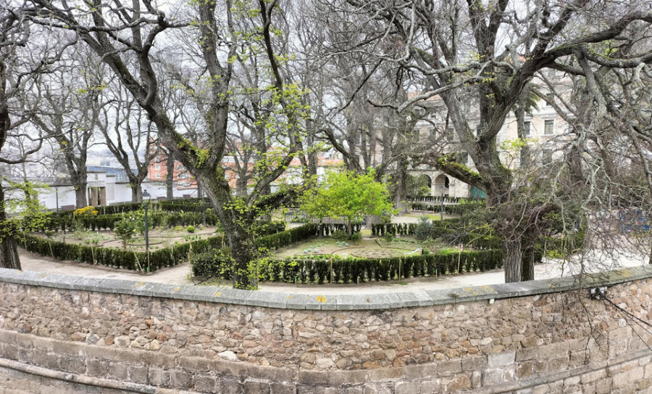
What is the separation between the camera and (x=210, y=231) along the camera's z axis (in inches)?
830

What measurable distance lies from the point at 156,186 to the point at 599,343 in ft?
141

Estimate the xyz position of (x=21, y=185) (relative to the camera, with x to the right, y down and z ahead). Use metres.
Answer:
(-8.43, -0.32, 10.10)

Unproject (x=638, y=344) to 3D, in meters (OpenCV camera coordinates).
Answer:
(5.65, 2.66, 6.60)

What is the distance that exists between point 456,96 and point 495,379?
556 centimetres

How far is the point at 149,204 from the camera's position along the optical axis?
1107 inches

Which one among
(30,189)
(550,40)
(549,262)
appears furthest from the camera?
(549,262)

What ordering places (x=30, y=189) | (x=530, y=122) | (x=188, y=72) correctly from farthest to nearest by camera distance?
(x=530, y=122) > (x=188, y=72) > (x=30, y=189)

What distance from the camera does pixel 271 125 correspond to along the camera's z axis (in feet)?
24.4

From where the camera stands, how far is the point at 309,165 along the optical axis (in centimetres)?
953

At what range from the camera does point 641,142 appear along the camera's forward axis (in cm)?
592

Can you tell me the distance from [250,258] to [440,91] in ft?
16.2

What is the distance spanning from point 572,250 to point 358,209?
38.2 ft

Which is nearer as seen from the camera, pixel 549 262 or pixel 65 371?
pixel 65 371

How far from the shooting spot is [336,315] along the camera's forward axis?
16.5 ft

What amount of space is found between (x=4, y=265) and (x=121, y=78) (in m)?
6.62

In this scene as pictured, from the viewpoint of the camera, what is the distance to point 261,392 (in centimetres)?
513

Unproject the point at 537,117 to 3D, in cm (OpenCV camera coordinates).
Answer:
(1899, -717, 3284)

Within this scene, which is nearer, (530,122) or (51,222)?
(51,222)

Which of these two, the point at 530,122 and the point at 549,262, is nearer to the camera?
the point at 549,262

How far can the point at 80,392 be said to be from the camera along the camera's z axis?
5871 millimetres

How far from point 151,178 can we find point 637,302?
218 feet

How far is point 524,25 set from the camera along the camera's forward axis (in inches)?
266
